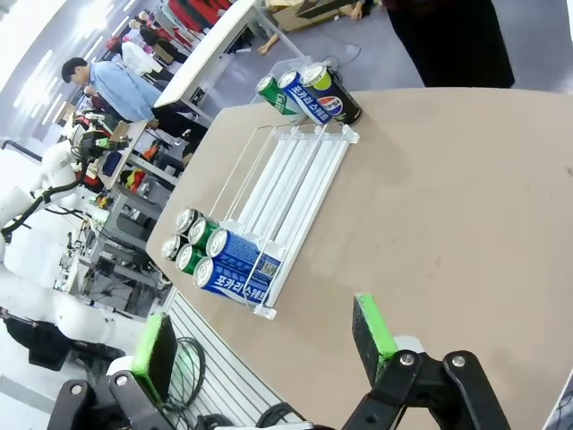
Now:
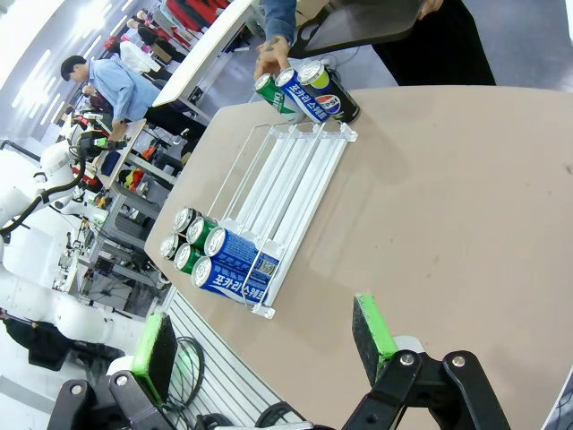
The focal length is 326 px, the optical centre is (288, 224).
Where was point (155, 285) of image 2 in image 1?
[156, 285]
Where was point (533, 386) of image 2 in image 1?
[533, 388]
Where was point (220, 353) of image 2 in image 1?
[221, 354]
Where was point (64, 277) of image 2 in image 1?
[65, 277]
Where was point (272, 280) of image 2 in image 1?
[274, 281]
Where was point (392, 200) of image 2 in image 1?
[393, 202]
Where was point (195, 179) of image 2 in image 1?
[197, 180]
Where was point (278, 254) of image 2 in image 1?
[280, 255]
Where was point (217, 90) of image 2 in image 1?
[218, 91]
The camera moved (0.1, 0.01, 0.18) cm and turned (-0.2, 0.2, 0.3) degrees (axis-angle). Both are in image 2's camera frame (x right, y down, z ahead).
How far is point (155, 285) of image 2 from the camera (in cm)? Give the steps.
Same point in image 1: (156, 285)
Lens distortion: too large to triangulate
Depth: about 268.1 cm
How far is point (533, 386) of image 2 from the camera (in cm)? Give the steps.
Same point in image 1: (533, 388)
Lens distortion: too large to triangulate
Depth: about 25.2 cm
